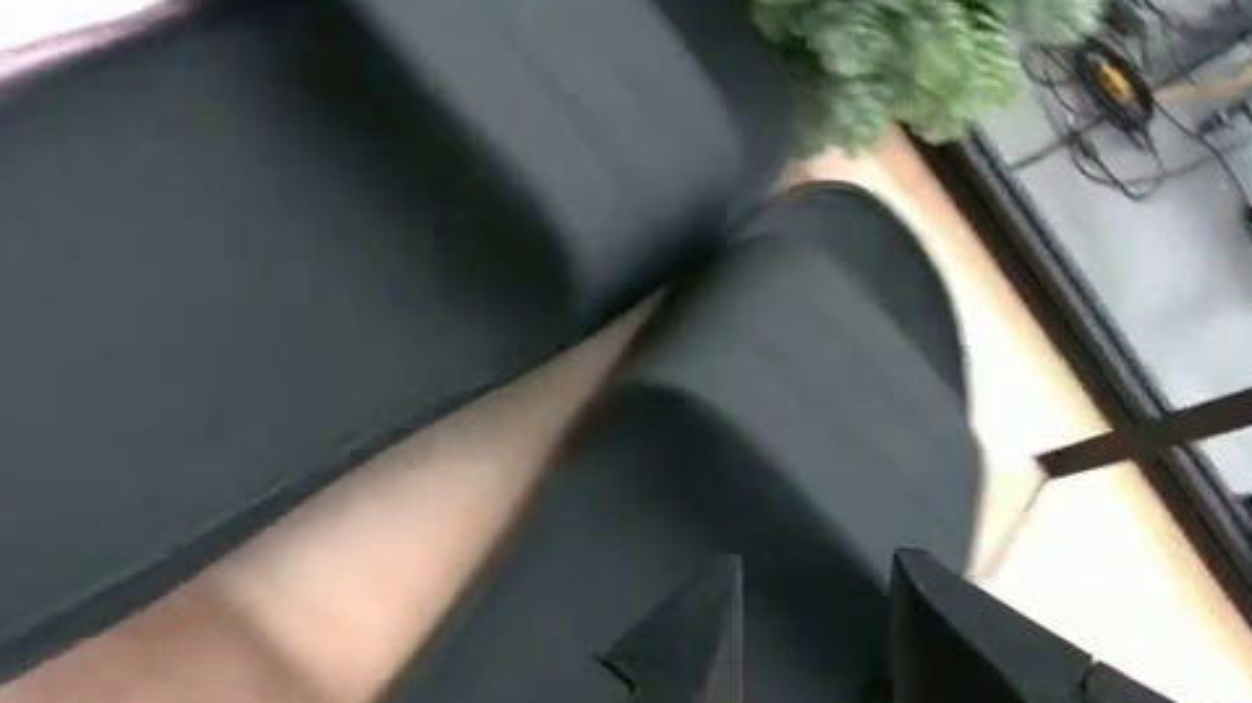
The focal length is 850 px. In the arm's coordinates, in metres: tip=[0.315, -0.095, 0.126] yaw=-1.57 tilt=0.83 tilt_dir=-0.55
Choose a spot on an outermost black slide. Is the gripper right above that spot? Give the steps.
Outermost black slide: at (754, 492)
Going straight down, the gripper lands at: (599, 630)
Gap right in the picture ≈ 0.021 m
Gap up in the picture ≈ 0.026 m
Picture right, in the arm's axes = (cos(yaw), sin(yaw)) = (cos(-1.57), sin(-1.57)) = (0.001, -1.000)
Picture up, in the arm's axes = (-sin(yaw), cos(yaw)) = (1.000, 0.001)
Move = gap right × picture right + gap up × picture up = 0.021 × (0.001, -1.000) + 0.026 × (1.000, 0.001) = (0.026, -0.021) m
Goal = tip + move = (0.315, -0.095) + (0.026, -0.021) = (0.341, -0.116) m
Length of the move = √(0.026² + (-0.021)²) = 0.033 m
Lined up (within 0.02 m)? 0.033 ≥ 0.02, so no
